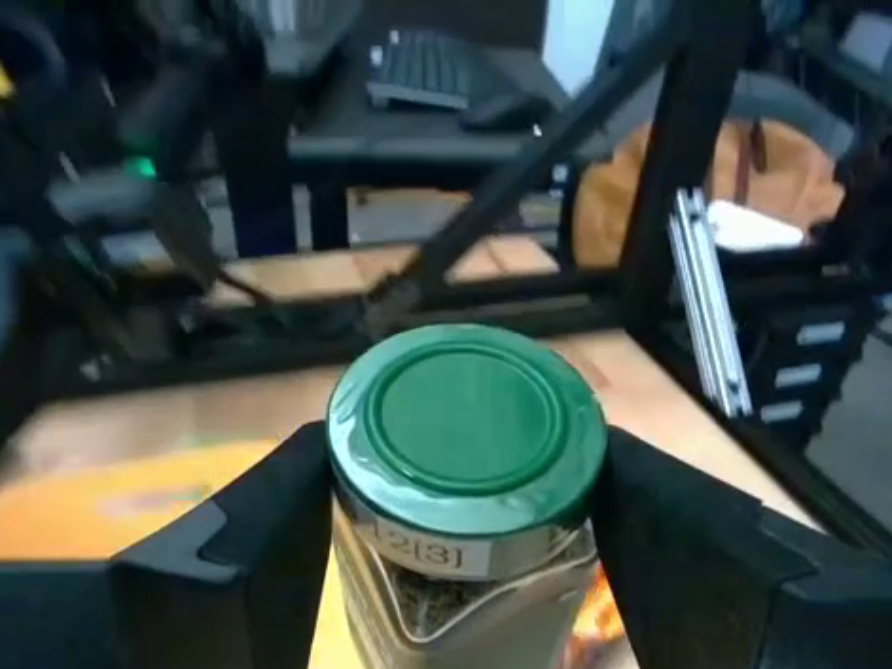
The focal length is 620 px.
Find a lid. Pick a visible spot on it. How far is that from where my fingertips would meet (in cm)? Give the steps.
Where the fingertips would meet: pixel (445, 454), depth ≈ 11.0 cm
Lid: pixel (464, 414), depth ≈ 9.2 cm
Forward = object depth - fingertip depth = 9.2 - 11.0 = -1.8 cm
Right of the fingertips ≈ 0.1 cm
Down from the fingertips ≈ -0.9 cm
Straight-line distance = √(forward² + right² + down²) = √((-1.8)² + 0.1² + (-0.9)²) = 2.0 cm
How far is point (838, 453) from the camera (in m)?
1.489
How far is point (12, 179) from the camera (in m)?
0.196
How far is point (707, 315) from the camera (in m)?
0.410
